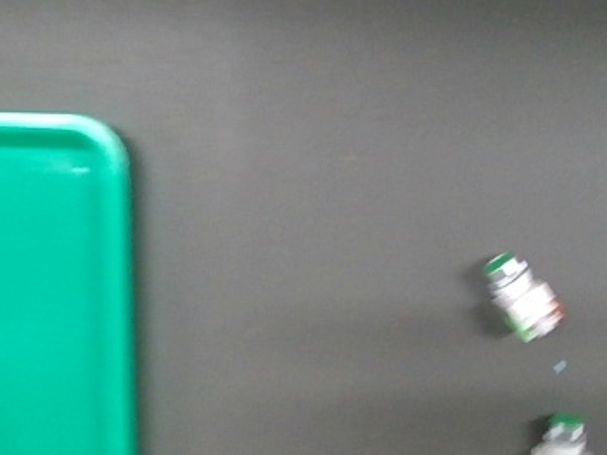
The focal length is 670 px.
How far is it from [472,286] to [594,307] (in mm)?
101

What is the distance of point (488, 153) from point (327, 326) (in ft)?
0.596

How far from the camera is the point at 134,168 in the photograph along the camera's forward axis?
511 mm

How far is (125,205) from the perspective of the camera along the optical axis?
1.596ft

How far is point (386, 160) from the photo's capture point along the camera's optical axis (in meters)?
0.519

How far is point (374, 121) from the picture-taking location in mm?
516

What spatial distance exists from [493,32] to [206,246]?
0.268 m

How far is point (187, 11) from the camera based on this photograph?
0.504 metres

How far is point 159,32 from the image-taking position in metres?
0.504

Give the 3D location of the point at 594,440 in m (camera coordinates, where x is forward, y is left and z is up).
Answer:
(0.544, -0.242, -0.177)

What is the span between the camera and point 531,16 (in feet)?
1.688

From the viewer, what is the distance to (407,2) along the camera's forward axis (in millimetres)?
510

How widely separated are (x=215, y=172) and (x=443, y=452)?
0.961 ft

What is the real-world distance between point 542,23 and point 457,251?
180 millimetres

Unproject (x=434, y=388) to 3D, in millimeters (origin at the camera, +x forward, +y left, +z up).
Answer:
(536, -106, -131)

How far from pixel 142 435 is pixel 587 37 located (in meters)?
0.461

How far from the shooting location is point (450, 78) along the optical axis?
20.31 inches

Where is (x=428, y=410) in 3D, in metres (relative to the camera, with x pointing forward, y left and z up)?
(0.537, -0.102, -0.150)
